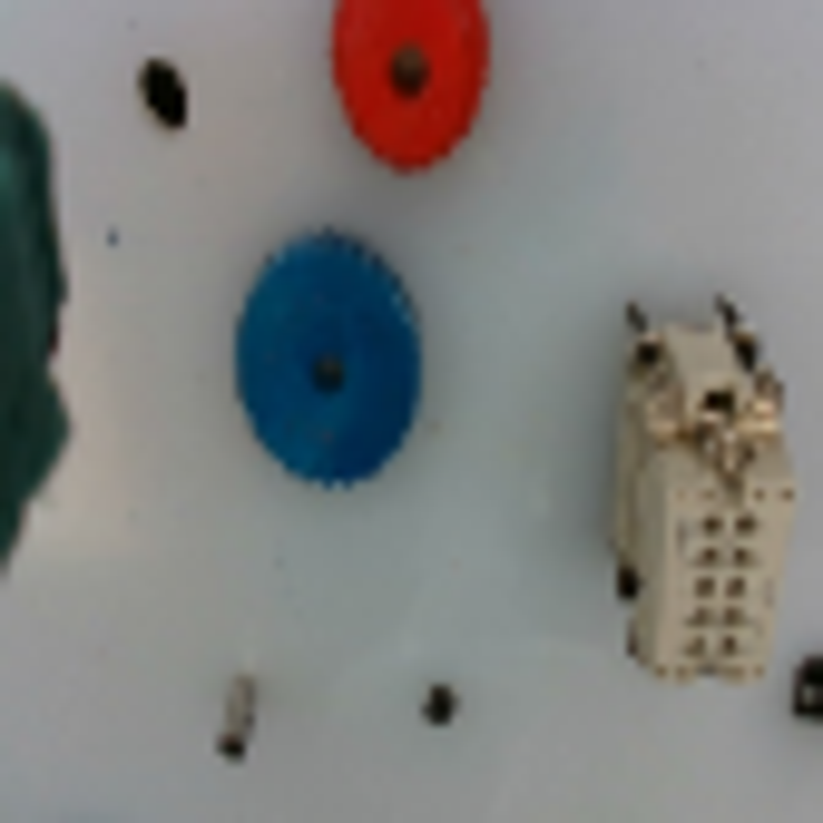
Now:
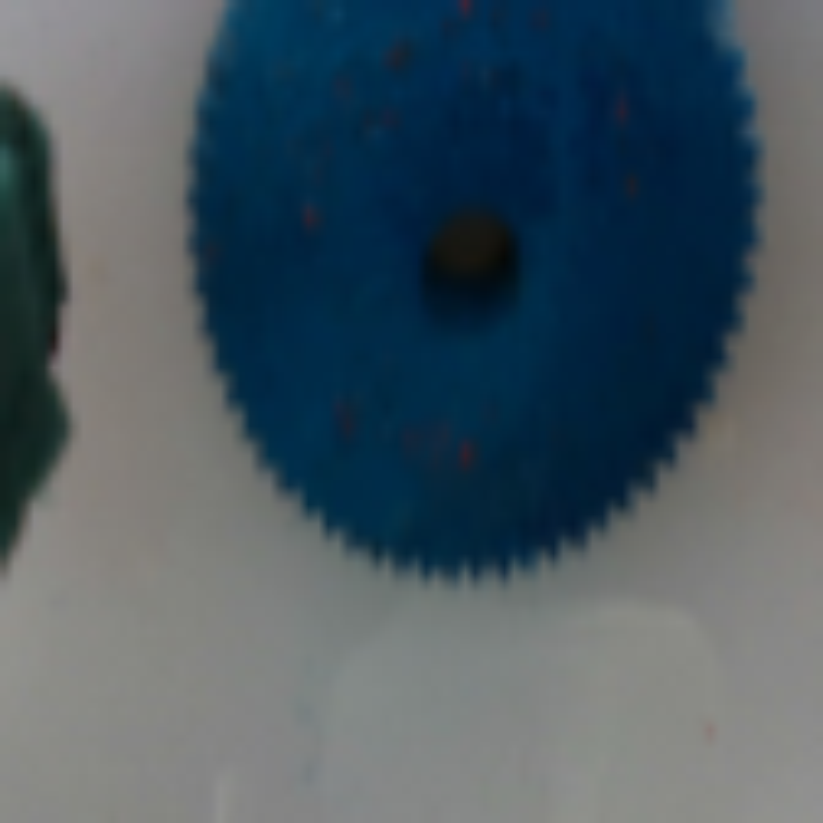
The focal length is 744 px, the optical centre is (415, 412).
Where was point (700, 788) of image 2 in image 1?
out of view
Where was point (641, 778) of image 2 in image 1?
out of view
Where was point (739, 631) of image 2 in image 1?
out of view
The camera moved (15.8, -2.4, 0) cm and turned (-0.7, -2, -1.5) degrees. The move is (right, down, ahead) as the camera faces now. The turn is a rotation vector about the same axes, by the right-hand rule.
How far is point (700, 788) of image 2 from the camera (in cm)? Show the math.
Same point in image 1: out of view, so can't triangulate
Estimated depth ≈ 31.5 cm
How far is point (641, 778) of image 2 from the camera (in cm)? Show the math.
Same point in image 1: out of view, so can't triangulate
Estimated depth ≈ 32.2 cm
